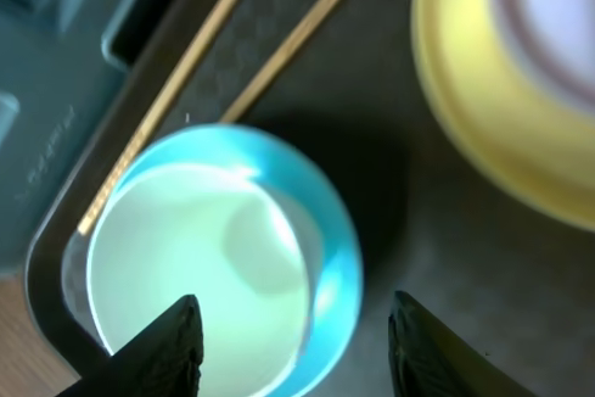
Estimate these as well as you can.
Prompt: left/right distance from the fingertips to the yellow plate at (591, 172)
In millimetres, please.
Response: right: 127

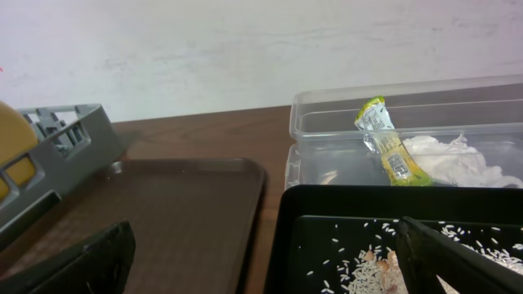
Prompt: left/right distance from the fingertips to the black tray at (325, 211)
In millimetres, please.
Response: right: 77

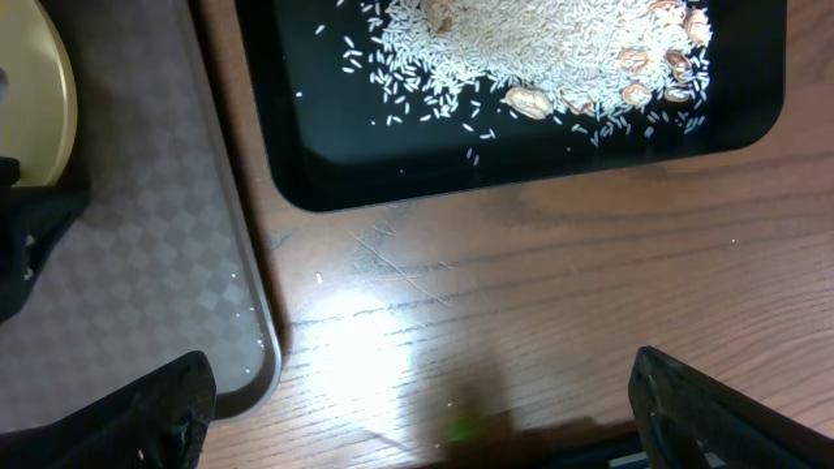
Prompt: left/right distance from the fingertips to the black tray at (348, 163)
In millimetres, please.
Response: left: 41

